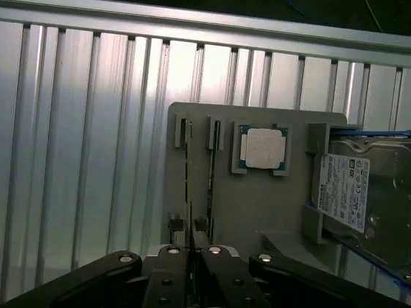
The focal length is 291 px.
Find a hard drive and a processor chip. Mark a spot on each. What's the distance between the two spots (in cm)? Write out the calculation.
Hard drive: pixel (351, 194), depth ~ 25.1 cm
Processor chip: pixel (264, 148), depth ~ 31.2 cm
Difference in the image plane ~ 6.9 cm
Depth difference = 31.2 - 25.1 = 6.1 cm
Straight-line distance = sqrt(difference in the image plane**2 + depth difference**2) = sqrt(6.9**2 + 6.1**2) = 9.2 cm
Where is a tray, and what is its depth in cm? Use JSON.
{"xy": [263, 208], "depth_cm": 32.5}
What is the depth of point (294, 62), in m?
0.334
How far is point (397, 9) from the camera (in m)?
1.156
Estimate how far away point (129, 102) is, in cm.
33.0
